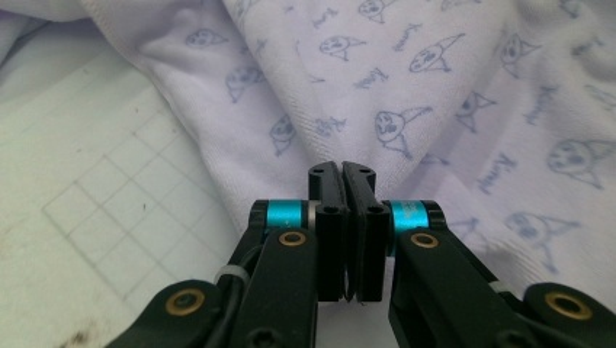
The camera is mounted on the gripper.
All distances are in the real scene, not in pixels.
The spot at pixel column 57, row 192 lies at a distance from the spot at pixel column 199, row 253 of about 4 inches.
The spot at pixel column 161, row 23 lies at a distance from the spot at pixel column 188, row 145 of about 3 inches.
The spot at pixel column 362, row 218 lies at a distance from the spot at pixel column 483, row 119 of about 5 inches.
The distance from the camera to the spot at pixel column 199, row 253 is 6 inches.
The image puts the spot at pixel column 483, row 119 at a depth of 7 inches.
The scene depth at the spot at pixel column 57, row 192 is 7 inches.
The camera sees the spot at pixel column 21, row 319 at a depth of 5 inches.
